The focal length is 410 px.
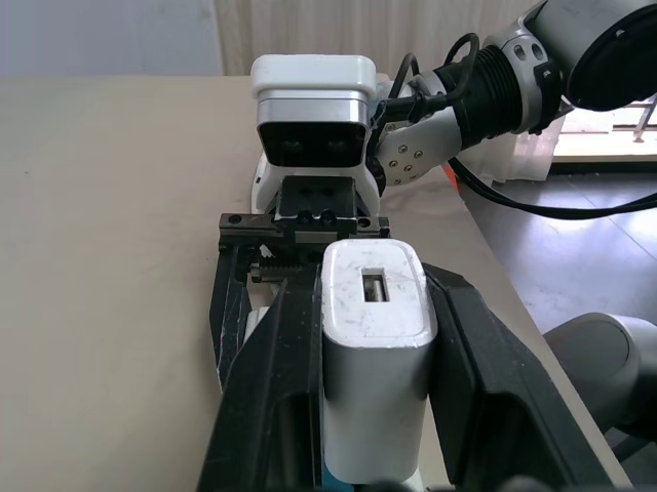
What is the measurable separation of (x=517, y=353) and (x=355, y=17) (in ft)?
5.226

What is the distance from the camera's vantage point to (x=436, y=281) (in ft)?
0.280

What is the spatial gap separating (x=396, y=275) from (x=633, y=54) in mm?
238

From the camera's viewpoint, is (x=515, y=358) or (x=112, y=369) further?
(x=112, y=369)

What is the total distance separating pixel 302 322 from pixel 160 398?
13.2 centimetres

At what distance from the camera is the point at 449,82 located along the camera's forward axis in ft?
0.820

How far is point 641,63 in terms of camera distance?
0.228 meters

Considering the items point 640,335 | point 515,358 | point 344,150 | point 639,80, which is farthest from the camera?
point 640,335

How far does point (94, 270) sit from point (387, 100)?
198mm

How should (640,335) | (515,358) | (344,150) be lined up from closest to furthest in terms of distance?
(515,358)
(344,150)
(640,335)

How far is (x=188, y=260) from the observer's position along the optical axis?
0.823 ft

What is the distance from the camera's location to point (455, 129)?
0.870 ft

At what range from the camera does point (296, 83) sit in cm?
15.0

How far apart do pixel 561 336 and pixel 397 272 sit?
336mm

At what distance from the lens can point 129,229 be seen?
0.914 ft

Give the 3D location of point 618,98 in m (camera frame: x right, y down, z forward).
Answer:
(0.178, -0.092, 0.245)

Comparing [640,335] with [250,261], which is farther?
[640,335]

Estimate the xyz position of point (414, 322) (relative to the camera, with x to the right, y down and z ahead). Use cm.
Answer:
(1.6, 1.4, 7.7)

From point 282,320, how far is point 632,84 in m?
0.274

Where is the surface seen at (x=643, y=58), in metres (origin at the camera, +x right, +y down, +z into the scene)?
(0.179, -0.108, 0.227)

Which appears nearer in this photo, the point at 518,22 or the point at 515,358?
the point at 515,358

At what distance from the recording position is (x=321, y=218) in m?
0.164

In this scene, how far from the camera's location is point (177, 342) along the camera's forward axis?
0.649 feet
